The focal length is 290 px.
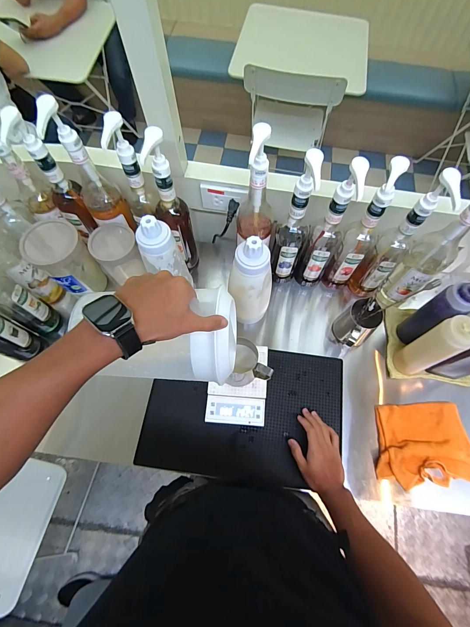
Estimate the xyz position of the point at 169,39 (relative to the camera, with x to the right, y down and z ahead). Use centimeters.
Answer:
(-41.3, -173.0, 196.1)

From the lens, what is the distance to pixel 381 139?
6.790 feet

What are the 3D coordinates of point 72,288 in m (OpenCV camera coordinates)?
(-0.393, -0.057, 0.734)

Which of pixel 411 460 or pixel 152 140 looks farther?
pixel 411 460

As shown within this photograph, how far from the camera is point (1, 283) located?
613mm

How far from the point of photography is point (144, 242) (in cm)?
56.9

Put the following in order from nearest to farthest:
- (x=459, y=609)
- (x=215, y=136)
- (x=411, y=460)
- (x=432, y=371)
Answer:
(x=411, y=460) → (x=432, y=371) → (x=459, y=609) → (x=215, y=136)

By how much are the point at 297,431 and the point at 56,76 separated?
2.045m

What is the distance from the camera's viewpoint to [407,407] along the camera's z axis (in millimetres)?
667

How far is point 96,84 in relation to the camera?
1.664m

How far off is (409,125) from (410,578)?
94.95 inches

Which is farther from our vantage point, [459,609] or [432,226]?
[459,609]

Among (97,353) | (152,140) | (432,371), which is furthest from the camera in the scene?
(432,371)

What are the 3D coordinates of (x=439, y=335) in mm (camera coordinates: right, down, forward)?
(402, 44, 561)

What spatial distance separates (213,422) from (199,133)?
7.333 ft

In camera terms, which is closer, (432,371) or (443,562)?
(432,371)

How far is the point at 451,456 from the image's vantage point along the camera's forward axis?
60.5 cm

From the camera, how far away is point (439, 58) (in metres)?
1.926

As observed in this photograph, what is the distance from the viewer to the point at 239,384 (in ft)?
2.088

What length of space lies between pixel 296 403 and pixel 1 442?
559mm

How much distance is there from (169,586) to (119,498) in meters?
1.106

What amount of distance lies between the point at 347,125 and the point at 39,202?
2078mm

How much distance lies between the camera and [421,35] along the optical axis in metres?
1.883
